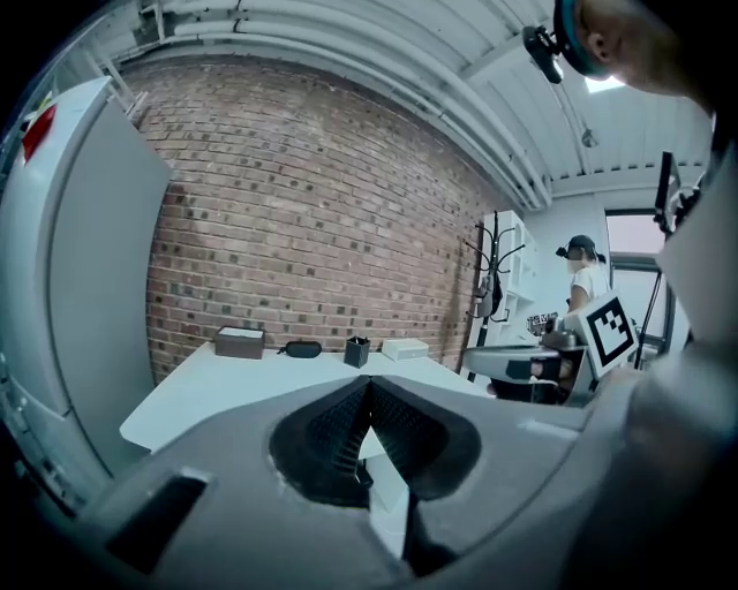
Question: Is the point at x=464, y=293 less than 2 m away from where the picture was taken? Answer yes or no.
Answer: Yes.

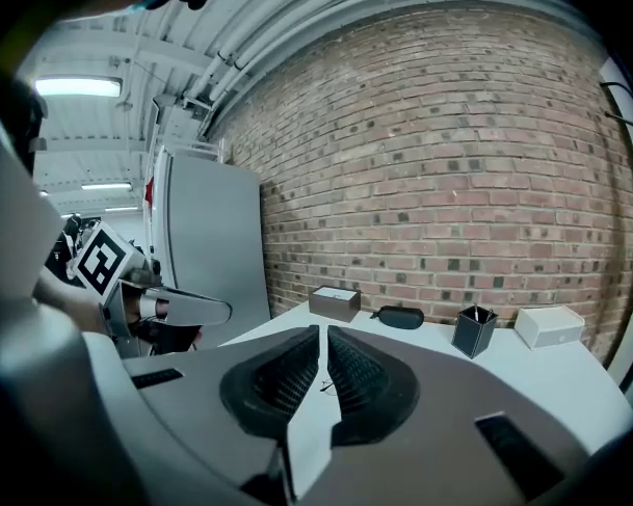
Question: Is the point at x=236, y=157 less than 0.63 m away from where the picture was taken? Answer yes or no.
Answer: No.

